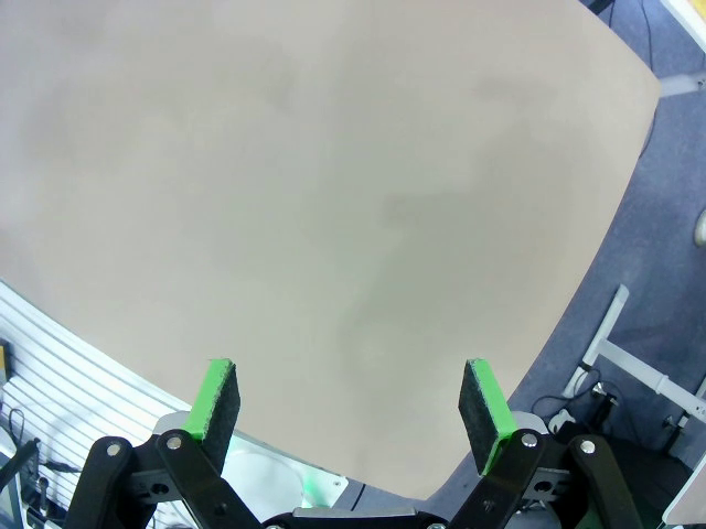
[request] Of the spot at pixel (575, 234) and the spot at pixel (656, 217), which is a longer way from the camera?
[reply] The spot at pixel (656, 217).
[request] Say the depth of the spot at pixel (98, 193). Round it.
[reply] 33 cm.
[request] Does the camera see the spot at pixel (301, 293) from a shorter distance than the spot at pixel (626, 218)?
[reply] Yep.
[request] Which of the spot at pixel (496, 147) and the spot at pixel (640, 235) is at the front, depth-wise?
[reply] The spot at pixel (496, 147).
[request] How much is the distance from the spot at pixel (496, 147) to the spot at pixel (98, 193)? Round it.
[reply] 39 cm.
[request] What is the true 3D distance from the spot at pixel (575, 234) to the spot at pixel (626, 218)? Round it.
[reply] 107 cm.
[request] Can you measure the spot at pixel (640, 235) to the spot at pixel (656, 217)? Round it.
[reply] 11 cm.
